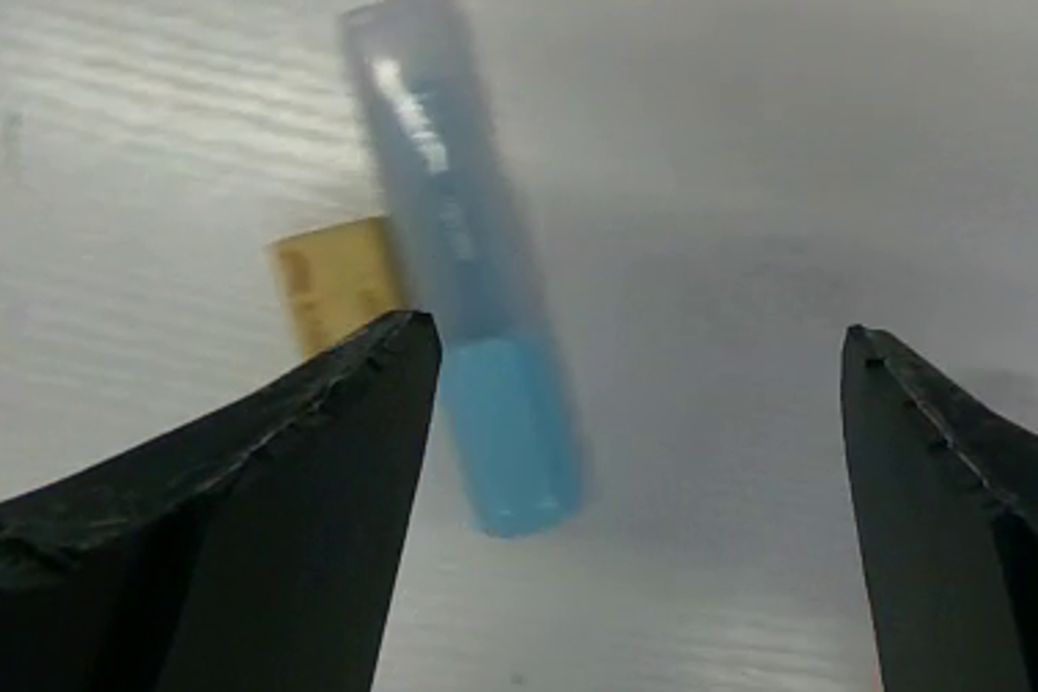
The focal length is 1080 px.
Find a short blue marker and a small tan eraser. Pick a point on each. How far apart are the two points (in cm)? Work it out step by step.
Short blue marker: at (462, 264), depth ≈ 22.7 cm
Small tan eraser: at (333, 275), depth ≈ 22.5 cm
Difference in the image plane ≈ 2.7 cm
Depth difference = 22.7 - 22.5 = 0.2 cm
Straight-line distance = √(difference in the image plane² + depth difference²) = √(2.7² + 0.2²) = 2.7 cm
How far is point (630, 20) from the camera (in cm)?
23.9
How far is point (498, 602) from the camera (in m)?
0.247
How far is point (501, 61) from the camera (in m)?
0.237
